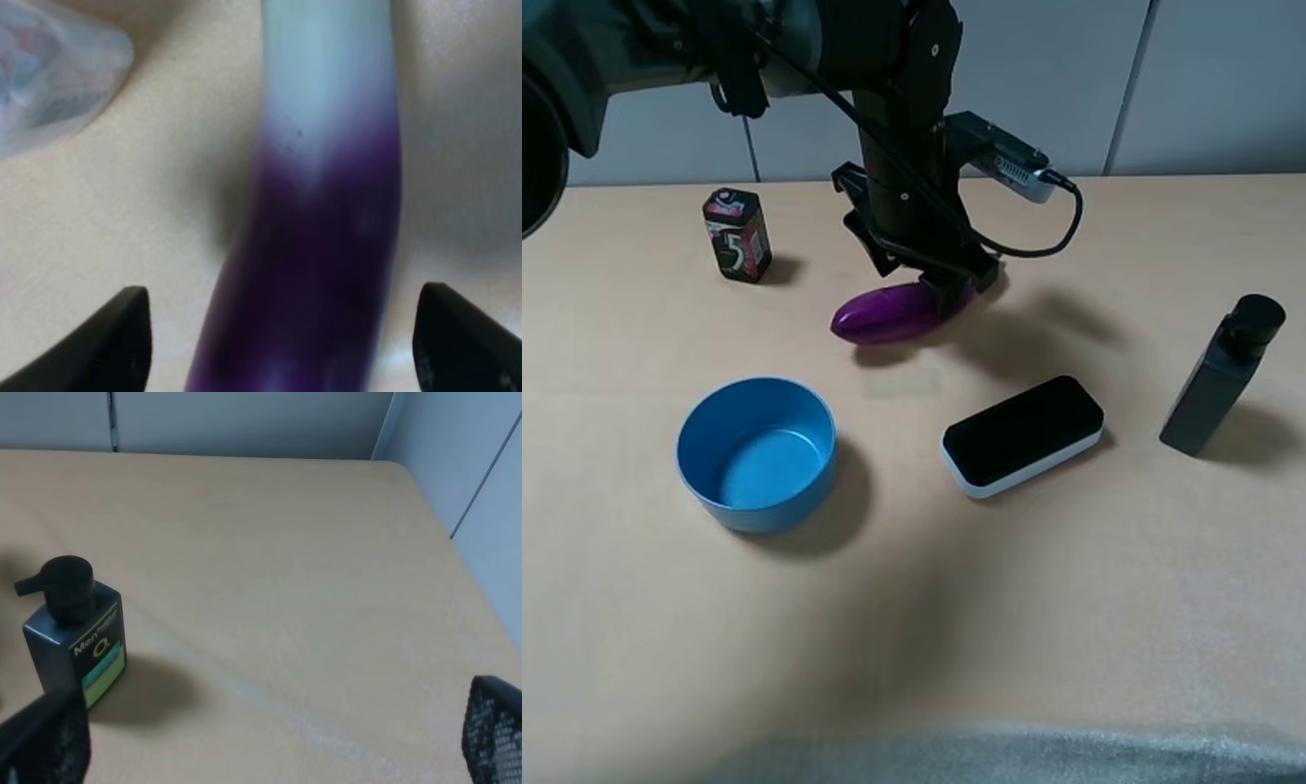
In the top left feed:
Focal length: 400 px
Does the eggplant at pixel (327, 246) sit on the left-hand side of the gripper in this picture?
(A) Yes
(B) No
(B) No
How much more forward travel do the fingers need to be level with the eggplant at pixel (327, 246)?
1.1 cm.
